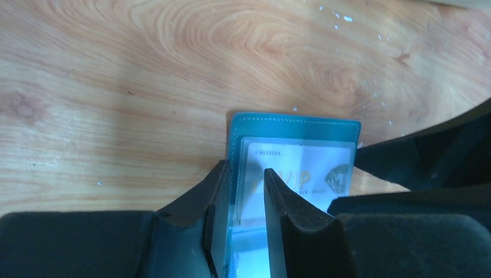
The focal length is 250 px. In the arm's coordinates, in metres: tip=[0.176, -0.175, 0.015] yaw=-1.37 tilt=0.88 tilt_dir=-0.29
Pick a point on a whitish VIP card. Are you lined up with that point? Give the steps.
Whitish VIP card: at (312, 164)
Where the gripper would land if it went straight down: (245, 170)
Gap right in the image ≈ 0.052 m
Gap up in the image ≈ 0.000 m
Image right, in the arm's axes = (cos(yaw), sin(yaw)) = (cos(-1.37), sin(-1.37)) = (0.199, -0.980)
Image up, in the arm's axes = (-sin(yaw), cos(yaw)) = (0.980, 0.199)
Move = gap right * image right + gap up * image up = 0.052 * (0.199, -0.980) + 0.000 * (0.980, 0.199) = (0.010, -0.051) m
New position = tip + move = (0.176, -0.175) + (0.010, -0.051) = (0.186, -0.226) m
Length of the move = sqrt(0.010^2 + (-0.051)^2) = 0.052 m
Lined up (within 0.02 m)? 0.052 >= 0.02, so no
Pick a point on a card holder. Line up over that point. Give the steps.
Card holder: at (304, 146)
Where the gripper would land if it went straight down: (245, 170)
Gap right in the image ≈ 0.045 m
Gap up in the image ≈ 0.013 m
Image right, in the arm's axes = (cos(yaw), sin(yaw)) = (cos(-1.37), sin(-1.37)) = (0.199, -0.980)
Image up, in the arm's axes = (-sin(yaw), cos(yaw)) = (0.980, 0.199)
Move = gap right * image right + gap up * image up = 0.045 * (0.199, -0.980) + 0.013 * (0.980, 0.199) = (0.022, -0.042) m
New position = tip + move = (0.176, -0.175) + (0.022, -0.042) = (0.198, -0.217) m
Length of the move = sqrt(0.022^2 + (-0.042)^2) = 0.047 m
Lined up before the move (within 0.02 m)? 0.047 >= 0.02, so no
